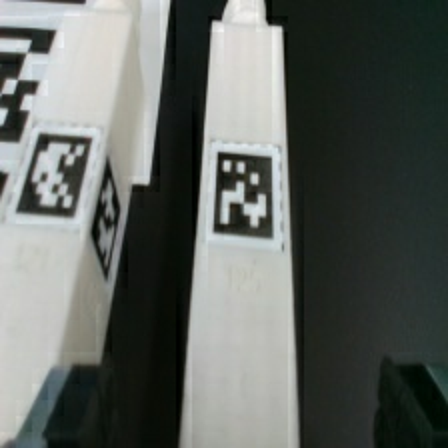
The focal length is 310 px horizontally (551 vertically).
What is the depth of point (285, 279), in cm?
9.8
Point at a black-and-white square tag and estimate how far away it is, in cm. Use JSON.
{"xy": [245, 207], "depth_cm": 10.7}
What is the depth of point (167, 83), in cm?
17.0
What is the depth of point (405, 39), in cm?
18.7
